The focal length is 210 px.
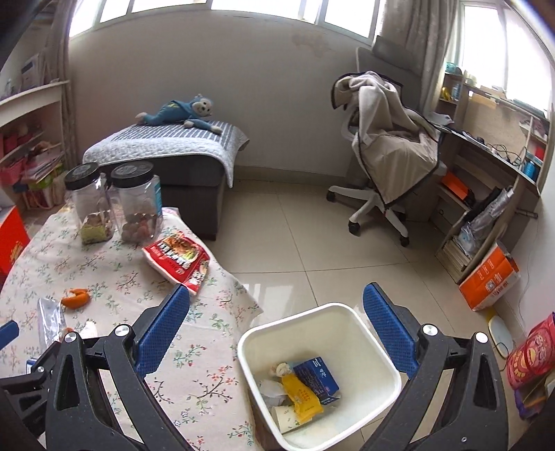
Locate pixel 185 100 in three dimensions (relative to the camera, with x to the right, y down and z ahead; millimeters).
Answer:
(-509, -702, 956)

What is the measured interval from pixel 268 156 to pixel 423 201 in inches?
43.14

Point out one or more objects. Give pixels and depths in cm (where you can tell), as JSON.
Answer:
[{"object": "office chair", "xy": [374, 200]}, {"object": "yellow packet", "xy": [301, 395], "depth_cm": 36.7}, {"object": "white bin", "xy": [351, 312], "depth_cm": 35.4}, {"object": "blue box", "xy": [317, 377], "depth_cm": 39.1}]

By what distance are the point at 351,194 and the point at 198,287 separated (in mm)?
1106

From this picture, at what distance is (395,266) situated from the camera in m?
0.893

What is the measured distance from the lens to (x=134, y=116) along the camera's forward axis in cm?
91.6

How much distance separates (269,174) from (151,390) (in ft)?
4.206

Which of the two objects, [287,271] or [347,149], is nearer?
[287,271]

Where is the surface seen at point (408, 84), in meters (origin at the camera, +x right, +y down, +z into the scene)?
(0.822, -0.895, 0.929)

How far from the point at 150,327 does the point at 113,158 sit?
730mm

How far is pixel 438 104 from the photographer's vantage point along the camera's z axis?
1.090 meters

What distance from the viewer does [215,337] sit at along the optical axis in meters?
0.281

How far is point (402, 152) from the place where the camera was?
2.351 ft

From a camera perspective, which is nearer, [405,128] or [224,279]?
[224,279]

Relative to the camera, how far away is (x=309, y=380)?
1.317 ft

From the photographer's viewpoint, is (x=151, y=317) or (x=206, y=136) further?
(x=206, y=136)

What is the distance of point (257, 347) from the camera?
30.5 cm

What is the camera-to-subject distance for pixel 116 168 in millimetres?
333
